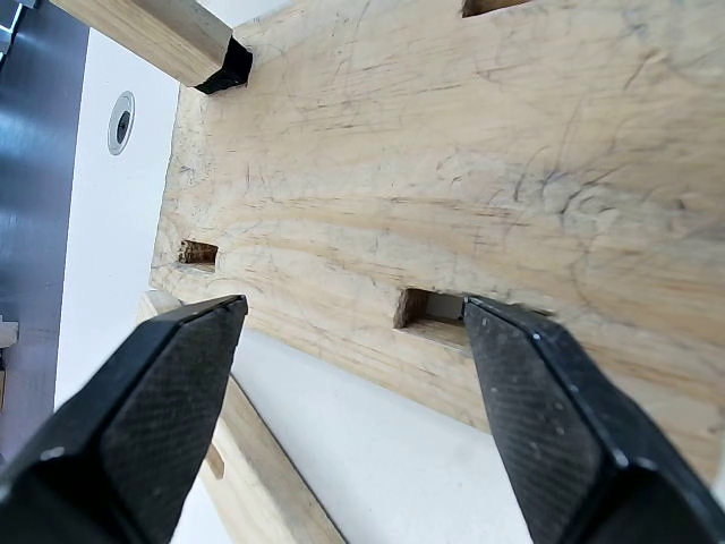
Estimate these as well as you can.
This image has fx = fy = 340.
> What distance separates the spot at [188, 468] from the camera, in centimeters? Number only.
7.0
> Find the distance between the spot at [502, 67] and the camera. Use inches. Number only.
3.7
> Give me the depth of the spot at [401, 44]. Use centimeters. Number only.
11.3
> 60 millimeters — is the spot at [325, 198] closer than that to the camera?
no
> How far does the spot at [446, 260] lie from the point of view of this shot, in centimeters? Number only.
10.0
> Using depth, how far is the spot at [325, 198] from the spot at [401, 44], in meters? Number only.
0.056
